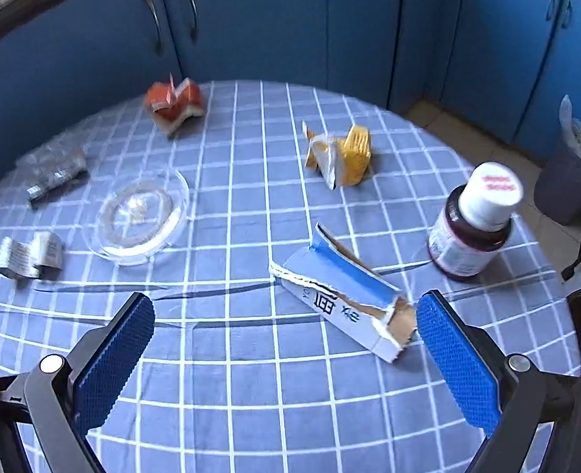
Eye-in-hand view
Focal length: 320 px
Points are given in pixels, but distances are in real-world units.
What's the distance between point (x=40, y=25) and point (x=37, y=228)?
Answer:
26.8 cm
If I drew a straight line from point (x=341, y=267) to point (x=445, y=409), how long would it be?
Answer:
10.1 cm
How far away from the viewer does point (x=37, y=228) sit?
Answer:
22.1 cm
